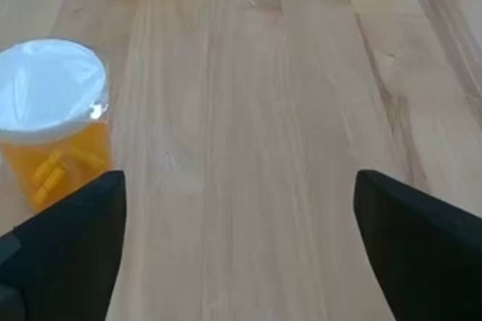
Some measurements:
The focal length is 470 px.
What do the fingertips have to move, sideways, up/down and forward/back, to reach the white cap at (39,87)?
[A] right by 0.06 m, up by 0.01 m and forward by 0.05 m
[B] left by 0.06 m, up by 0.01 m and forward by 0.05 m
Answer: B
